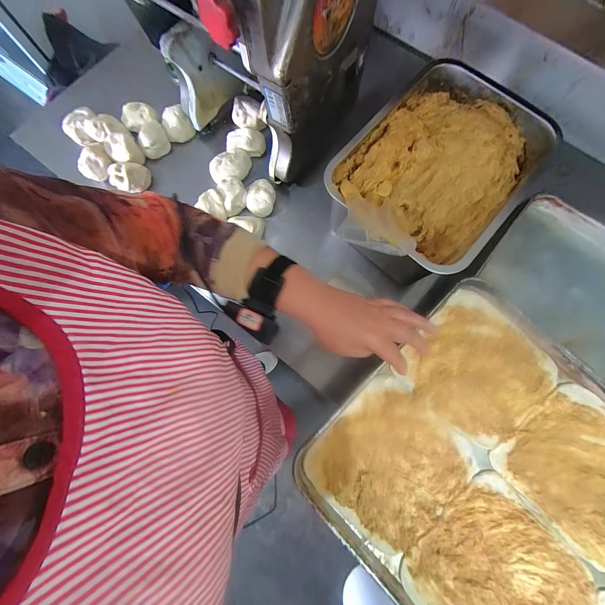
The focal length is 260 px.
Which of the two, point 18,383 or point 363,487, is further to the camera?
point 363,487

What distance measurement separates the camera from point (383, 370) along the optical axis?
396 mm

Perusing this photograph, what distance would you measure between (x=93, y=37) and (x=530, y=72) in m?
1.339

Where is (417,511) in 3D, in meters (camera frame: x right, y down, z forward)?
(0.156, 0.282, 0.355)

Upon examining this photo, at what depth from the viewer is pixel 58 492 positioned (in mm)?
139

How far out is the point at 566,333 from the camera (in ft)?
1.461

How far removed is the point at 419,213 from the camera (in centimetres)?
48.7

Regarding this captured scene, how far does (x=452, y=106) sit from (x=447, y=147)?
102 millimetres

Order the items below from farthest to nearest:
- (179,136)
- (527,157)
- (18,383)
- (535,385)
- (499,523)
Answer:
1. (179,136)
2. (527,157)
3. (535,385)
4. (499,523)
5. (18,383)

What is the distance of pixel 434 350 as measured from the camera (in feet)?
1.298

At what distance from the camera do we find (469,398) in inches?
14.97

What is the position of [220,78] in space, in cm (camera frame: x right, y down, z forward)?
(-17.3, -47.0, 55.2)

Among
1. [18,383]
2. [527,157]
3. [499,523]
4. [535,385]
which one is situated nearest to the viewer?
[18,383]

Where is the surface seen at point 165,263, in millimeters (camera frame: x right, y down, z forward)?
(-151, -43, 289)

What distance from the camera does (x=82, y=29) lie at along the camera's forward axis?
2.941ft

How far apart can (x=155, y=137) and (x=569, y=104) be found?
0.913m

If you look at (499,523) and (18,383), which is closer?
(18,383)

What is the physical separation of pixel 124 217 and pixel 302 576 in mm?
1504

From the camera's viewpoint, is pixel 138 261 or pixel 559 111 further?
pixel 559 111

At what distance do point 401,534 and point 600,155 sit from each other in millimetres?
893

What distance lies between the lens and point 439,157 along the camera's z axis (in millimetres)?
438

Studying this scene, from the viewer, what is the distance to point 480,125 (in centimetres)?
43.5

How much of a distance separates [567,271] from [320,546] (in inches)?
52.85
